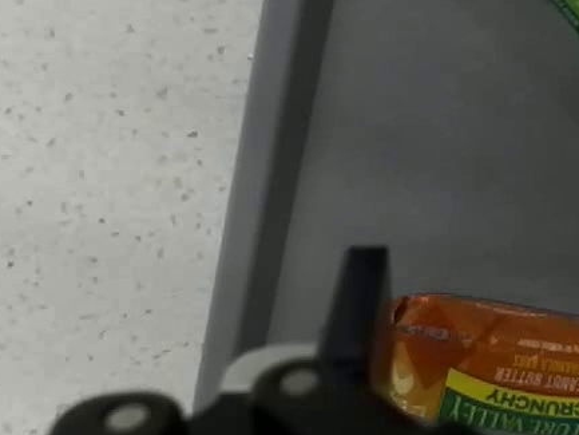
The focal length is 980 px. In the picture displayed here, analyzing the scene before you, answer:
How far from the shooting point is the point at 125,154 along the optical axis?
332 millimetres

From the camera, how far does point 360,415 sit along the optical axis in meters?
0.107

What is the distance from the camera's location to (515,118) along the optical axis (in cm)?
31.2

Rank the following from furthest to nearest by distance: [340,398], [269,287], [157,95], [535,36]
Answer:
[269,287], [157,95], [535,36], [340,398]

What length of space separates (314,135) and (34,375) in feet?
0.452

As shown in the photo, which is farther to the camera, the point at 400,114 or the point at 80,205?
the point at 80,205

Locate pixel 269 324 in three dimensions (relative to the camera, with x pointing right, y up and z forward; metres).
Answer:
(-0.006, -0.038, 0.354)

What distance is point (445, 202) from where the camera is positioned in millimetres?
328

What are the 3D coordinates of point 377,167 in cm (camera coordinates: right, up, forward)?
(2.9, 1.6, 32.4)

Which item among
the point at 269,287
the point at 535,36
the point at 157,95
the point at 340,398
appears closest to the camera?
the point at 340,398

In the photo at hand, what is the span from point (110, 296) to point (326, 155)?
0.093 metres

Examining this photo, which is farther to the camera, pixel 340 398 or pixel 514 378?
pixel 514 378

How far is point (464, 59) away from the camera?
30.4 centimetres

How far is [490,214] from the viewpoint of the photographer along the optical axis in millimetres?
328

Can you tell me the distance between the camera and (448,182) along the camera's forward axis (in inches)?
12.77

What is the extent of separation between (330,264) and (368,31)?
8.4cm

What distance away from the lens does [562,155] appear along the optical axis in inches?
12.46

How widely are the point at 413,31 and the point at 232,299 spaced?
0.107 meters

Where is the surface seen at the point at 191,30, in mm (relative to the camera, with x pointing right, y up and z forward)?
(-29, 58, 310)

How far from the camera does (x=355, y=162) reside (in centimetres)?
32.3

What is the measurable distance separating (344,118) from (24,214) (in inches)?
4.37

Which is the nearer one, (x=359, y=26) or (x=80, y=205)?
(x=359, y=26)

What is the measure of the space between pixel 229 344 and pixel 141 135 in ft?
0.248
